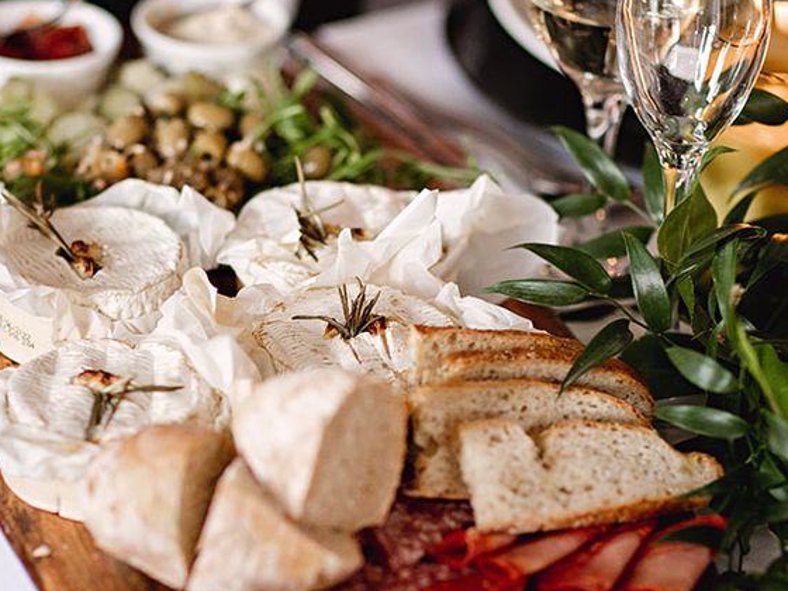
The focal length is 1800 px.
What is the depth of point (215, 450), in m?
0.732
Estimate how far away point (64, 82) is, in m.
1.048
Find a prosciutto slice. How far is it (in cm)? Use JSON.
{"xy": [595, 567], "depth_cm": 73.1}
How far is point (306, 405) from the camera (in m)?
0.709
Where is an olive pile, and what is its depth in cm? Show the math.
Location: (165, 135)
Opposite edges: (58, 118), (266, 158)
Span in the image = sqrt((266 - 58)^2 + (158 - 118)^2) = 212 px
Real span ≈ 11.4 cm
Distance = focal length * real span / span in the image = 1800 * 11.4 / 212 = 96.8 cm
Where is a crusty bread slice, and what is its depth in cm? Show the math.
Location: (574, 476)
Opposite edges: (462, 473), (721, 473)
Span in the image = 721 - 462 = 259 px
Real span ≈ 10.9 cm
Distance = focal length * real span / span in the image = 1800 * 10.9 / 259 = 75.8 cm
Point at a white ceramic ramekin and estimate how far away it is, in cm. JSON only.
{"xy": [35, 72], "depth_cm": 103.4}
